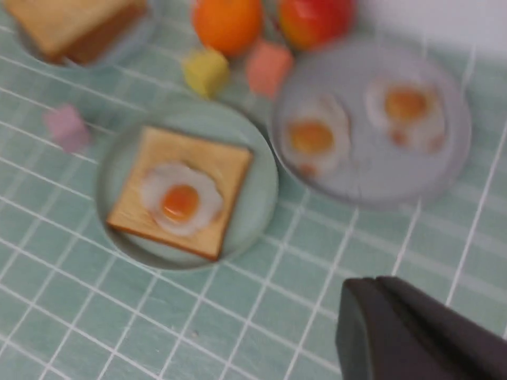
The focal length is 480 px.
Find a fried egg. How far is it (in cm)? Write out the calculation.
Location: (180, 197)
Edge pixels: (155, 221), (203, 173)
Span in the image = sqrt((203 - 155)^2 + (221 - 173)^2) = 68 px
Physical span: about 6.7 cm
Distance from the camera = focal length * physical span / span in the image = 480 * 6.7 / 68 = 47.3 cm
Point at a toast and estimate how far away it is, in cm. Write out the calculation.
Location: (223, 160)
Edge pixels: (161, 242), (196, 137)
Span in the image = sqrt((196 - 161)^2 + (242 - 137)^2) = 111 px
Physical span: about 11.6 cm
Distance from the camera = focal length * physical span / span in the image = 480 * 11.6 / 111 = 50.2 cm
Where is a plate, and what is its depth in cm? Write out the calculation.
Location: (390, 177)
Edge pixels: (277, 99), (468, 152)
Span in the image = sqrt((468 - 277)^2 + (152 - 99)^2) = 198 px
Physical span: about 18.5 cm
Distance from the camera = focal length * physical span / span in the image = 480 * 18.5 / 198 = 44.8 cm
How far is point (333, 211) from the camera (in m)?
0.460
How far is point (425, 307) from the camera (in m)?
0.095
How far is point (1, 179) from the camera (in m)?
0.535
